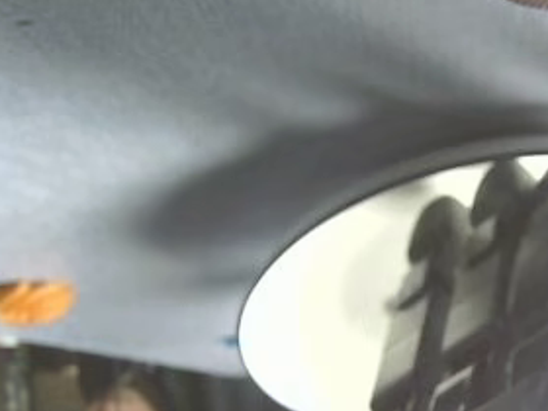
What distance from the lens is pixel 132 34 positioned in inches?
5.38

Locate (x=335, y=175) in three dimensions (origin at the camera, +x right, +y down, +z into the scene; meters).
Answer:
(0.019, -0.010, 0.203)

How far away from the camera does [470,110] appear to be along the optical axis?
0.543 ft

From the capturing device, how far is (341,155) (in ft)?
0.626

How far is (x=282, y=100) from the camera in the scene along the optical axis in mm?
161

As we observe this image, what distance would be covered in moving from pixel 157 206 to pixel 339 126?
0.081 m

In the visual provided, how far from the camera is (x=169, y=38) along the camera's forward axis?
0.138 meters

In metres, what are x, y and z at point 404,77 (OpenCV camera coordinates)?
(0.030, -0.030, 0.152)

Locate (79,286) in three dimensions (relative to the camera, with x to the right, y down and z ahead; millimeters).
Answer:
(-90, 39, 325)

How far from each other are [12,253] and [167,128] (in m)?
0.130

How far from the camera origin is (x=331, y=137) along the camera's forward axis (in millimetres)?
181

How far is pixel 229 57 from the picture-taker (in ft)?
0.474

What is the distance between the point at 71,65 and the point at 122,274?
0.177 m

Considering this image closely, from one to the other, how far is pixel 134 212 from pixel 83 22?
0.349ft

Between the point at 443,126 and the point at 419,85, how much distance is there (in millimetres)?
24

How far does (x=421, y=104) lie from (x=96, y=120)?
0.079 m

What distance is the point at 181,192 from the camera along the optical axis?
0.710ft

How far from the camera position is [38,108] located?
0.164m
